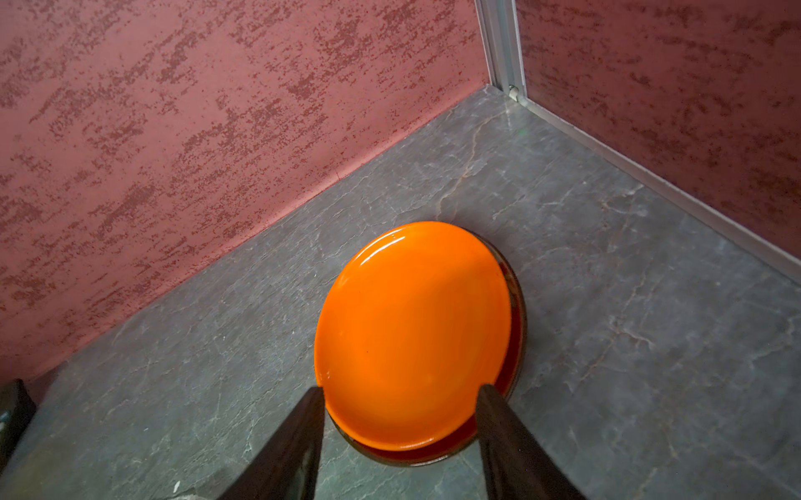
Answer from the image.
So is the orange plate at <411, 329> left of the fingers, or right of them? I'm going with right.
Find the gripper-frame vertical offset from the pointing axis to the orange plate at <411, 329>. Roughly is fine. The gripper should go 6 centimetres down.
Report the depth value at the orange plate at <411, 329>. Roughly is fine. Maybe 21 centimetres.
